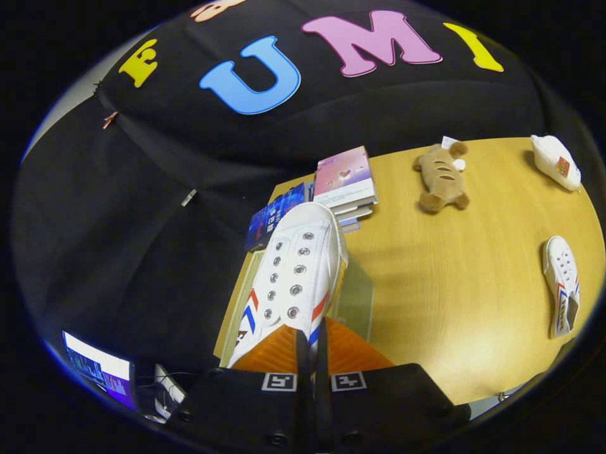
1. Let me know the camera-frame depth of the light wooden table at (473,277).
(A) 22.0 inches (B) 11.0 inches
(B)
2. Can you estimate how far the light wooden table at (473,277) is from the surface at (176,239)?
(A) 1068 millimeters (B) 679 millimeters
(A)
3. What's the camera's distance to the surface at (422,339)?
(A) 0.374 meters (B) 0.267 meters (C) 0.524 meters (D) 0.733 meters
(B)
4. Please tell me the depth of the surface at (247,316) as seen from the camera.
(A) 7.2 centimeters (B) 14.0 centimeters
(B)
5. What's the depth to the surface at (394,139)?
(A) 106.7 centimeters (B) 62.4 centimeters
(B)
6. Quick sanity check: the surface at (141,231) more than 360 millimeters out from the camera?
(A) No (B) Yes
(B)
